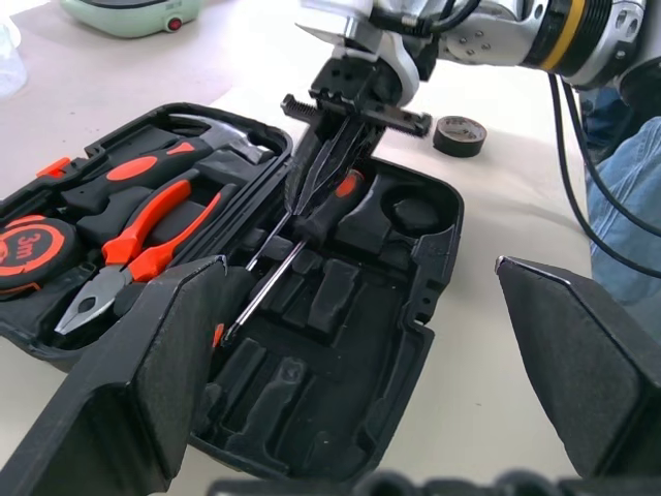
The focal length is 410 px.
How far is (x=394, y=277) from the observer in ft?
0.907

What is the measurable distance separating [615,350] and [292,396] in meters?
0.167

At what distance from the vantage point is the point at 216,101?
0.440m

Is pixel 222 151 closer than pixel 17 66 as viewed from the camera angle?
Yes

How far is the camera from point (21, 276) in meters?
0.234

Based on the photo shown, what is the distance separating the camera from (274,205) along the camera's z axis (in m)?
0.299

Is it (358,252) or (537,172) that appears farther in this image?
(537,172)

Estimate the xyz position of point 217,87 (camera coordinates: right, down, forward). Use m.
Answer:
(-0.127, -0.189, 0.468)

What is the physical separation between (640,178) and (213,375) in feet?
2.680

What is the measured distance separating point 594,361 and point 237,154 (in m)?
0.315

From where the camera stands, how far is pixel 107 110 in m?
0.422

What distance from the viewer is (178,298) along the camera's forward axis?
75 millimetres

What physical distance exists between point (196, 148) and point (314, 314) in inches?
7.14

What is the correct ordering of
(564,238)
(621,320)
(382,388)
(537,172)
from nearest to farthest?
(621,320) < (382,388) < (564,238) < (537,172)

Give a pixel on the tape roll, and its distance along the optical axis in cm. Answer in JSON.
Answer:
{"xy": [460, 134], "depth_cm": 40.4}

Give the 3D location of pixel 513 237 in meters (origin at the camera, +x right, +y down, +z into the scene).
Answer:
(0.150, -0.011, 0.326)

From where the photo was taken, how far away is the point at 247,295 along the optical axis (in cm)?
24.8

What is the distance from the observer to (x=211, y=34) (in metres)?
0.573
